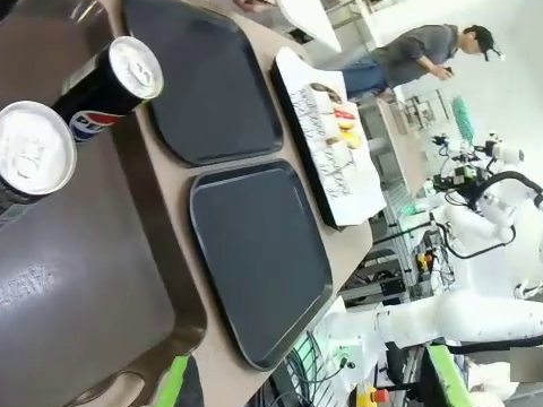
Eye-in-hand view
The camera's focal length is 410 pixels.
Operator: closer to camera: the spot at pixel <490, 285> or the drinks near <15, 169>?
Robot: That's the drinks near <15, 169>.
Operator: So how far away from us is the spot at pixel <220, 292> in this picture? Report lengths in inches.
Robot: Roughly 18.3 inches from the viewpoint.
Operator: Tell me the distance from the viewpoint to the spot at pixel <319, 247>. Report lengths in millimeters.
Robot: Maybe 763 millimeters.
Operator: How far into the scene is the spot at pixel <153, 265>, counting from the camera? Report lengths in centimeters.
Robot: It's 39.5 centimeters away.
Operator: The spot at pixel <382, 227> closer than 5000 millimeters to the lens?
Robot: Yep.
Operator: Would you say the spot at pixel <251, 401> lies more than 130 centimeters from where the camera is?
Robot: Nope.
